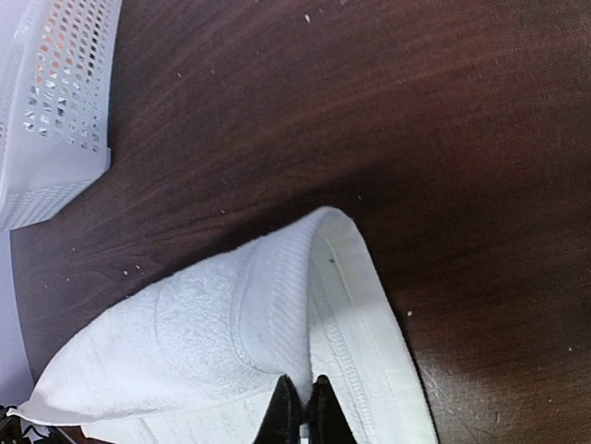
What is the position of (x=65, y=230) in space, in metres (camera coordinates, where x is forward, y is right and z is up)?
(0.308, -0.287, -0.013)

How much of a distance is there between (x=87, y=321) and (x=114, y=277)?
3.96 inches

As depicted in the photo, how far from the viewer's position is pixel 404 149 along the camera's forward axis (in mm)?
127

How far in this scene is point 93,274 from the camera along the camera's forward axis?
26.3 cm

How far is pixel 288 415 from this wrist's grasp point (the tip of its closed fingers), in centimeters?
2.6

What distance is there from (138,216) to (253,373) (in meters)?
0.151

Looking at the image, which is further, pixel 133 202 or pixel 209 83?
pixel 133 202

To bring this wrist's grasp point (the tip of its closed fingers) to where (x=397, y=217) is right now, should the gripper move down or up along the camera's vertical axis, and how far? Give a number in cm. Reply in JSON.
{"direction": "up", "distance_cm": 5.6}

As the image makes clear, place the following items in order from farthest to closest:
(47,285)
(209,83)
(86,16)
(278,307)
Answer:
(47,285), (86,16), (209,83), (278,307)

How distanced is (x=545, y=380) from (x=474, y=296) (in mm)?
53

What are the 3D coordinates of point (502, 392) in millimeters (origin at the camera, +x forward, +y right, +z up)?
(101, 87, -74)

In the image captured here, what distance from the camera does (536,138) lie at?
99 millimetres

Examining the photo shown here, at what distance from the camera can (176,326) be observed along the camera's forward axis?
0.498 ft

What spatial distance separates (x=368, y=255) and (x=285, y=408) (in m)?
0.078

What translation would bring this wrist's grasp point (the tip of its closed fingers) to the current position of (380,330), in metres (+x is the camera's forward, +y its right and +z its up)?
(0.036, 0.034, 0.006)

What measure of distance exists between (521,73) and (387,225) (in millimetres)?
92

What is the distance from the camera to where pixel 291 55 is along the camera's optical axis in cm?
15.7

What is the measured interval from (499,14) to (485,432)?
192mm

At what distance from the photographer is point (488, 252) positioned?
0.109 metres

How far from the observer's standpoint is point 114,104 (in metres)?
0.252

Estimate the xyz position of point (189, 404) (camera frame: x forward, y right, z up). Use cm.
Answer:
(17.9, -7.5, -12.5)

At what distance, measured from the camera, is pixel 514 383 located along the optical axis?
0.324 ft

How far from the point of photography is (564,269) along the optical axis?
0.093 meters

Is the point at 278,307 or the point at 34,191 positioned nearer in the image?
the point at 278,307

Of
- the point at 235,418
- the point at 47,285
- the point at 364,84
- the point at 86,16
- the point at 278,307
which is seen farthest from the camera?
the point at 47,285

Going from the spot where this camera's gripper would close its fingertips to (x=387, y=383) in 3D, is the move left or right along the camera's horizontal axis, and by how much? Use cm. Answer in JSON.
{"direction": "right", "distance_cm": 3.8}
